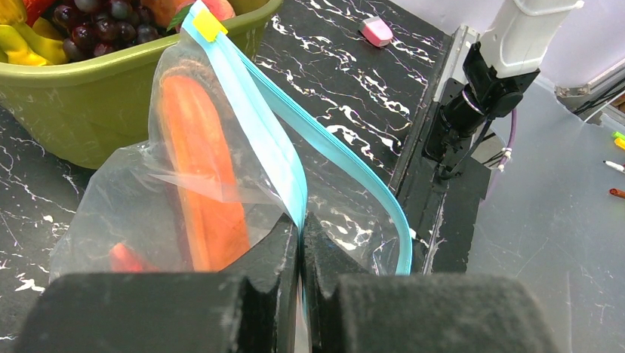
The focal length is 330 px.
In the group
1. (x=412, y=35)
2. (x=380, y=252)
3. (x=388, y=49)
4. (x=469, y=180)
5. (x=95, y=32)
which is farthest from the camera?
(x=412, y=35)

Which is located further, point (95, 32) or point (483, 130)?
point (483, 130)

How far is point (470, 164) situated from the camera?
51.6 cm

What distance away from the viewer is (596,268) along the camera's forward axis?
49.9 cm

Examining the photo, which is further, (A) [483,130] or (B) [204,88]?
(A) [483,130]

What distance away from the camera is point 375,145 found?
1.566ft

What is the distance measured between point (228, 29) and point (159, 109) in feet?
0.426

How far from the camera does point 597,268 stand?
499mm

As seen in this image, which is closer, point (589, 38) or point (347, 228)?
point (347, 228)

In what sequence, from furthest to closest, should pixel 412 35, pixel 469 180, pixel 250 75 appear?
pixel 412 35 > pixel 469 180 > pixel 250 75

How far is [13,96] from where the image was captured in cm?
22.0

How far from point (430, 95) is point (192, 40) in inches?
19.52

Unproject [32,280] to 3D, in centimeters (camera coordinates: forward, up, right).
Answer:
(28.1, -9.3, -25.0)

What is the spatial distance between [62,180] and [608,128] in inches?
37.86

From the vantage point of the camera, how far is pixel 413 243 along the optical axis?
42.0 centimetres

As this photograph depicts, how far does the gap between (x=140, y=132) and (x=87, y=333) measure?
1.079 ft

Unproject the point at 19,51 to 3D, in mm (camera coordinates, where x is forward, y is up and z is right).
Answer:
(264, 104, -245)

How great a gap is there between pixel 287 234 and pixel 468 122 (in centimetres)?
46.9

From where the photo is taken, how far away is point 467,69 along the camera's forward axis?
45.7 centimetres

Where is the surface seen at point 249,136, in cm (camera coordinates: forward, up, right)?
(12.5, 1.5, -2.4)

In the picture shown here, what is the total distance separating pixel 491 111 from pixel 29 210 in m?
0.552

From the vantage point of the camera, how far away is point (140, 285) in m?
0.033

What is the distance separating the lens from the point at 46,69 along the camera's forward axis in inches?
7.75
